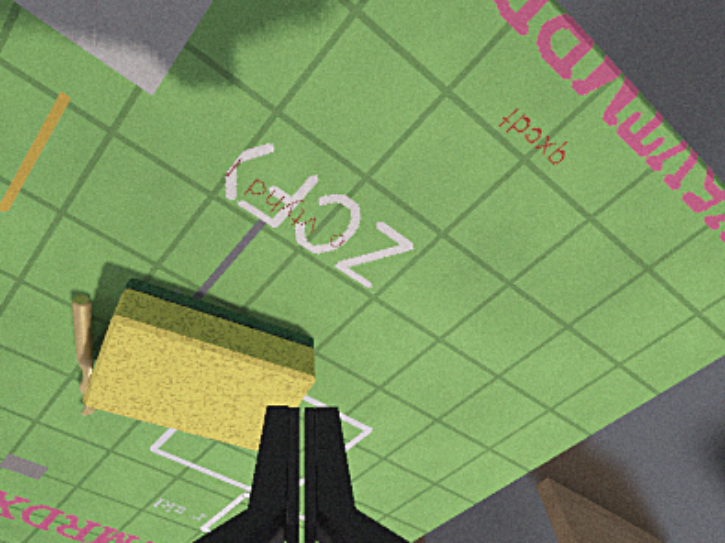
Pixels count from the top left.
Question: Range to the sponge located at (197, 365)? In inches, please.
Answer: 8.3 in

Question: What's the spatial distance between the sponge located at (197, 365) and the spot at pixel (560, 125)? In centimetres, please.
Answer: 16.4 cm

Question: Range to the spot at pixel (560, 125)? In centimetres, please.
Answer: 19.5 cm

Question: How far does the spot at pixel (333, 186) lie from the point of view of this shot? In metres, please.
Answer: 0.198 m

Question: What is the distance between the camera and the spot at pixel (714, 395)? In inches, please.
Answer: 71.6 in

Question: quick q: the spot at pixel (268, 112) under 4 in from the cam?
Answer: No

